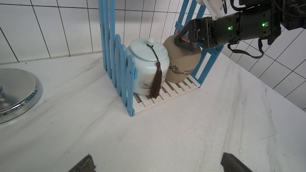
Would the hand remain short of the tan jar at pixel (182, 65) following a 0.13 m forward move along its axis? Yep
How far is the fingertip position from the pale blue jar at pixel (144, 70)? 0.223 m
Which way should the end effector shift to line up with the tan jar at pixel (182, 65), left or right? Right
